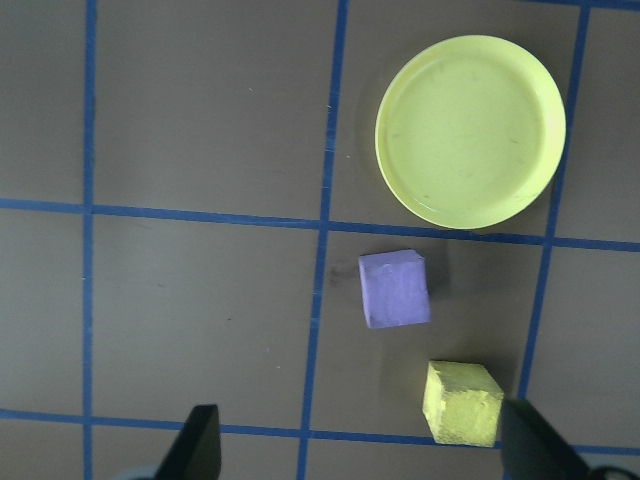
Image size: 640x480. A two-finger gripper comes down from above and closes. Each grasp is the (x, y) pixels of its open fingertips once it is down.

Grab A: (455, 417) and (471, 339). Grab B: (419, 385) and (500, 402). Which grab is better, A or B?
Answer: B

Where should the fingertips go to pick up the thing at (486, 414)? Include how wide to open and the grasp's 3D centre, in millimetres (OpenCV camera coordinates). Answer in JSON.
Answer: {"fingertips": [[421, 396], [498, 408]], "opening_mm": 82, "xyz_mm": [142, 170, 481]}

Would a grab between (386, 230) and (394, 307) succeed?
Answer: No

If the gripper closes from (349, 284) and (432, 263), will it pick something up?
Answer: Yes

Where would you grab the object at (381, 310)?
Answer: [[353, 291], [431, 280]]

